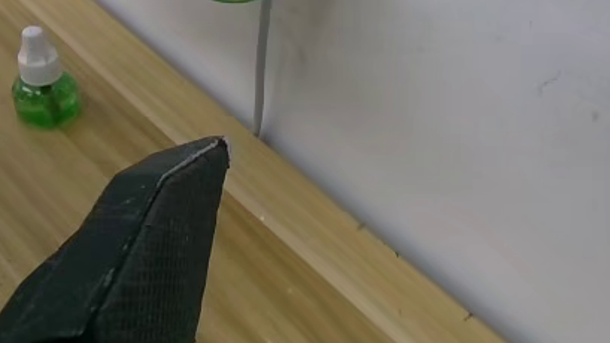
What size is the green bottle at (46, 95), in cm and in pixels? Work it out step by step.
Real span ≈ 7.3 cm
Endpoints: (46, 36), (46, 128)
Span in pixels = 128 - 36 = 92 px
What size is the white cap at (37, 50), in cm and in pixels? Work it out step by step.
Real span ≈ 4.6 cm
Endpoints: (34, 25), (43, 86)
Span in pixels = sqrt((43 - 34)^2 + (86 - 25)^2) = 62 px
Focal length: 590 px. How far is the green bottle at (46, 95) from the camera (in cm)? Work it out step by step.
Distance from the camera = focal length * real span / span in pixels = 590 * 7.3 / 92 = 46.8 cm
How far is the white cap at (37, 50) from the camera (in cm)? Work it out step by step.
Distance from the camera = focal length * real span / span in pixels = 590 * 4.6 / 62 = 43.8 cm
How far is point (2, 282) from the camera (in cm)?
36.2
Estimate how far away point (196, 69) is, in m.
0.533
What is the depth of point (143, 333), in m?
0.067
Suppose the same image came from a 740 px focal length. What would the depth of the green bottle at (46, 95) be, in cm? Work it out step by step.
Distance from the camera = focal length * real span / span in pixels = 740 * 7.3 / 92 = 58.7 cm
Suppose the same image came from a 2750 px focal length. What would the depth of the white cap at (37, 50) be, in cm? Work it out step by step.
Distance from the camera = focal length * real span / span in pixels = 2750 * 4.6 / 62 = 204.0 cm
